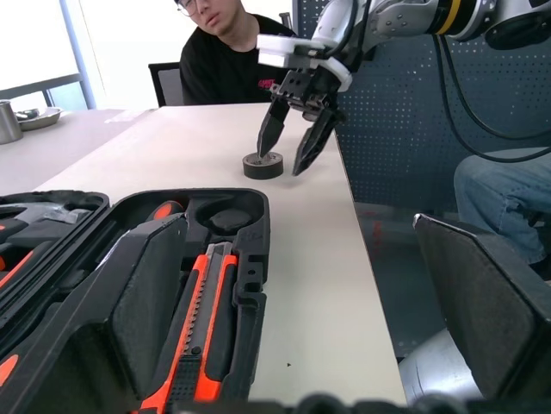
Euclidean distance the surface at column 347, row 210 to the surface at column 282, row 198 = 68mm.
range to the surface at column 284, row 328 = 208mm.
lens-to-surface at column 299, row 308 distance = 221mm.
closest between the surface at column 282, row 198 and the surface at column 74, row 72 = The surface at column 282, row 198.
the surface at column 347, row 210 depth estimate = 328mm.
depth at the surface at column 299, row 54 = 322mm.
camera-to-surface at column 277, row 125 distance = 402mm.
the surface at column 284, row 328 distance from the surface at column 299, row 54 = 246mm.
